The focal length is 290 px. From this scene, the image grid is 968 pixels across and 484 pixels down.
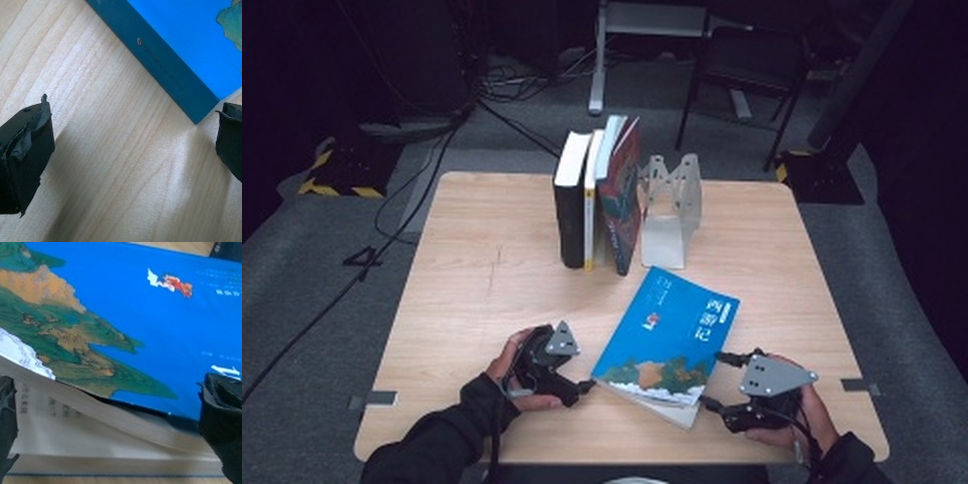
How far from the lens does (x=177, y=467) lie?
15.3 cm

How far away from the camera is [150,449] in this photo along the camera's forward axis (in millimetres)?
144

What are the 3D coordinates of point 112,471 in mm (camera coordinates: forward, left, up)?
(146, 4, -54)

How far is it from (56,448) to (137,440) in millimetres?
40

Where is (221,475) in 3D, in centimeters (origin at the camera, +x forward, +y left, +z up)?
(16.8, -5.5, -6.2)

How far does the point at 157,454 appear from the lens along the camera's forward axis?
14.4cm

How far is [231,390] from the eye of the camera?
88 millimetres

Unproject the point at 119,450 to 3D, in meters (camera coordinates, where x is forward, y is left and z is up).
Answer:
(0.139, 0.001, -0.042)

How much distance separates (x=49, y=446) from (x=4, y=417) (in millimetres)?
50

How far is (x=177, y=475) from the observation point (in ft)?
0.525

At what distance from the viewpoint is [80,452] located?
13.3 cm

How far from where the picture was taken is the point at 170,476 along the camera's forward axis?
0.524 ft

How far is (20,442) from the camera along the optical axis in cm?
11.3

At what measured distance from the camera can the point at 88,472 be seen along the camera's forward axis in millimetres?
143
